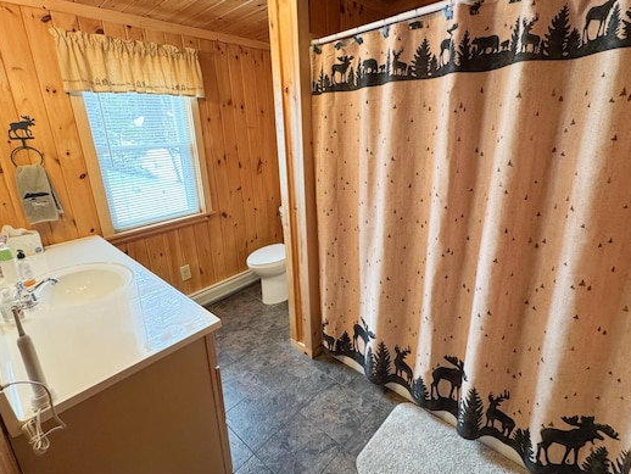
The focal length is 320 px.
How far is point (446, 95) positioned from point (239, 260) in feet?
7.26

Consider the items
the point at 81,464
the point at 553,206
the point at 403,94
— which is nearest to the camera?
the point at 81,464

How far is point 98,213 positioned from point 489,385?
2314mm

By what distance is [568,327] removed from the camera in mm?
1111

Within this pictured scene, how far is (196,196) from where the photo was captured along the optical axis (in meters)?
2.50

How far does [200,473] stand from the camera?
118 centimetres

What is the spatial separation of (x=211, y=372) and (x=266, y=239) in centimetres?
206

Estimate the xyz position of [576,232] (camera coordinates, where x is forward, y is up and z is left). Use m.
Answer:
(1.03, 0.02, -0.81)

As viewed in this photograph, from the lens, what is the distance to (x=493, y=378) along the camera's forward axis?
136cm

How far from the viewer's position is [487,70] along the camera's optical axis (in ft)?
3.61

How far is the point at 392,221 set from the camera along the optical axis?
1486 millimetres

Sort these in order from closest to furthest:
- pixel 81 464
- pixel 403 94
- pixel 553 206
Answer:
pixel 81 464, pixel 553 206, pixel 403 94

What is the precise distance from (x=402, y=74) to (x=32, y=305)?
1690 mm

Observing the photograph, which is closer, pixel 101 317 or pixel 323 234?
pixel 101 317

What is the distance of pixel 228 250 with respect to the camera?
280 cm

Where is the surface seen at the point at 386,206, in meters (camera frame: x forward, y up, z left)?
(1.47, 0.14, -0.32)

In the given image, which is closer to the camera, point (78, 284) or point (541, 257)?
point (541, 257)

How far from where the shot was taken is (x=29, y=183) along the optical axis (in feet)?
5.53

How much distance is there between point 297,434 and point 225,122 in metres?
2.16

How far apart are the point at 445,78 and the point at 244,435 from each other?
1.79 metres

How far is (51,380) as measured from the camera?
86cm

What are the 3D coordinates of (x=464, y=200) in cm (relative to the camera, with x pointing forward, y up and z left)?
(126, 15, -58)

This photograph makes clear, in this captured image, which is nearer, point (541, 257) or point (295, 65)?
point (541, 257)
